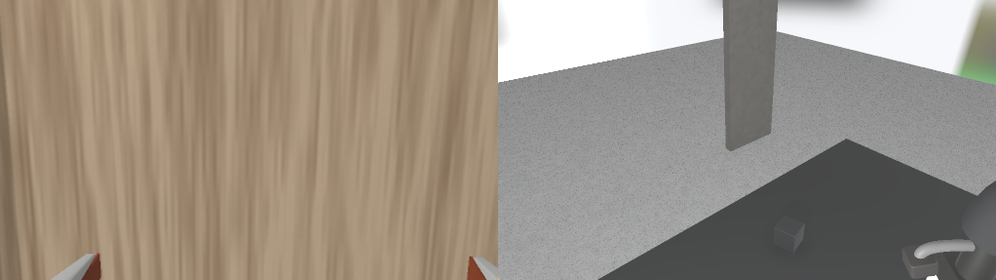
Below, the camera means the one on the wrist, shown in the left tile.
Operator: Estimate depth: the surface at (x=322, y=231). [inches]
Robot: about 9.9 in
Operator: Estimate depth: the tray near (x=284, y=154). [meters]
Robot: about 0.246 m
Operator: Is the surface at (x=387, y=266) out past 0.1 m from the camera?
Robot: yes
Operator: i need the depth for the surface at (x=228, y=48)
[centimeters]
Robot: about 23.9 cm
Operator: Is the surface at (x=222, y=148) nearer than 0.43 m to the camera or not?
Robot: yes
